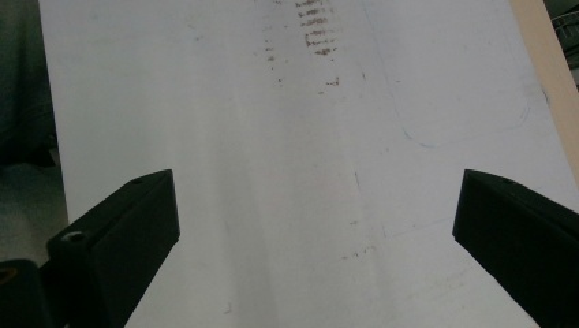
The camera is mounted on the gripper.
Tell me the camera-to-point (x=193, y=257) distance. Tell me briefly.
The distance between the lens and point (x=193, y=257) is 23.6 centimeters.
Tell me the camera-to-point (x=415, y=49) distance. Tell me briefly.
The distance between the lens and point (x=415, y=49) is 32.1 centimeters.
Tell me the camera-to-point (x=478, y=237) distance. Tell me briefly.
The distance between the lens and point (x=478, y=237) is 8.7 centimeters.
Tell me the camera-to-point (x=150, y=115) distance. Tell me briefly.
The distance between the lens and point (x=150, y=115) is 24.8 centimeters.
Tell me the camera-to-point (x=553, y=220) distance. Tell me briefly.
The distance between the lens and point (x=553, y=220) is 6.6 centimeters.
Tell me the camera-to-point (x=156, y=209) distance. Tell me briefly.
The distance between the lens and point (x=156, y=209) is 8.1 centimeters.
